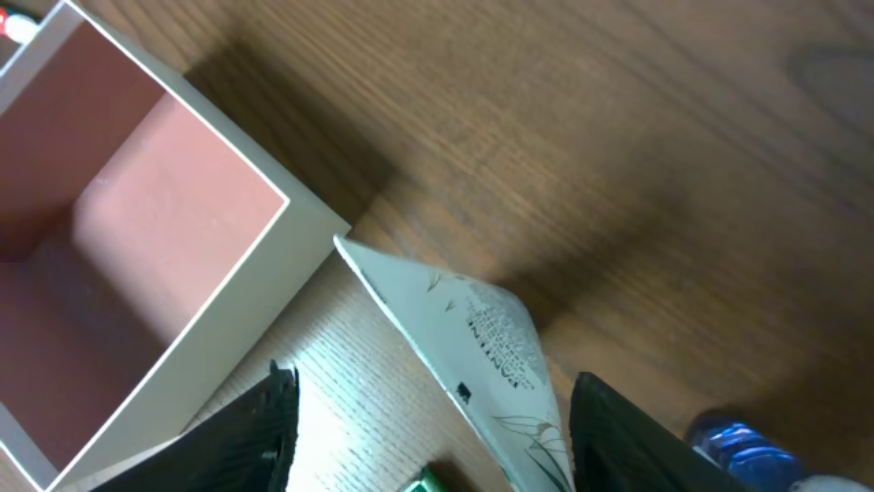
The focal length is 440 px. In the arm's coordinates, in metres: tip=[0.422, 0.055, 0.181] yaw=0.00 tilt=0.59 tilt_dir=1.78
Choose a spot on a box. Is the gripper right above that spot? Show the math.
Box: at (165, 231)
Where the gripper would land: (475, 343)
Gap right in the image ≈ -0.227 m
Gap up in the image ≈ 0.076 m
Image right, in the arm's axes = (cos(yaw), sin(yaw)) = (cos(0.00), sin(0.00)) = (1.000, 0.000)
Image up, in the arm's axes = (-sin(yaw), cos(yaw)) = (0.000, 1.000)
Move = gap right × image right + gap up × image up = -0.227 × (1.000, 0.000) + 0.076 × (0.000, 1.000) = (-0.227, 0.076) m
New position = tip + move = (0.422, 0.055) + (-0.227, 0.076) = (0.195, 0.131) m
Length of the move = √((-0.227)² + 0.076²) = 0.239 m
Lined up (within 0.02 m)? 0.239 ≥ 0.02, so no
